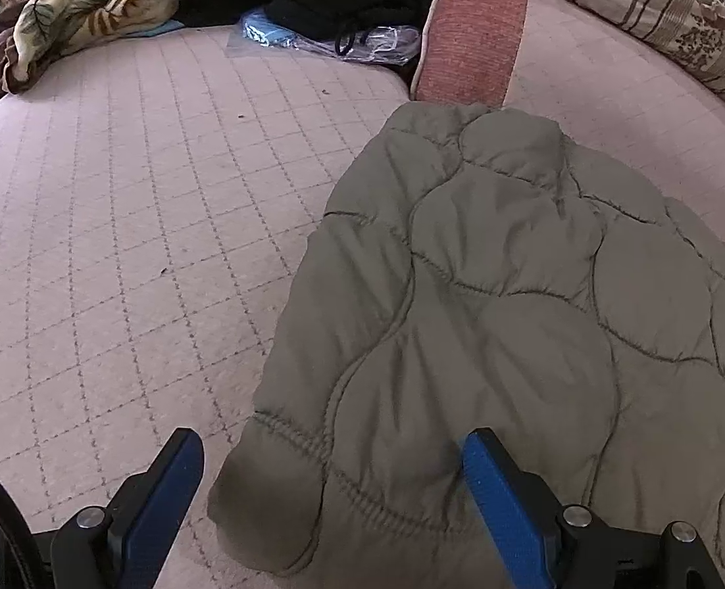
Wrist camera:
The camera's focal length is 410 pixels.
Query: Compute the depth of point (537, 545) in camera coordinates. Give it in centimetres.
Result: I'd say 6.3 centimetres.
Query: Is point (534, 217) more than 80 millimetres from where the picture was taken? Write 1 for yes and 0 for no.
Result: 1
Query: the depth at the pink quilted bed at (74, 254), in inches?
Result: About 8.8 inches from the camera.
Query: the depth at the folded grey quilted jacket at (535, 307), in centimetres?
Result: That's 14.6 centimetres.
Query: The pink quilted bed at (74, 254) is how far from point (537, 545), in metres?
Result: Around 0.292 metres, point to point.
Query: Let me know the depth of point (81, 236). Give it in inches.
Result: Depth: 9.2 inches.
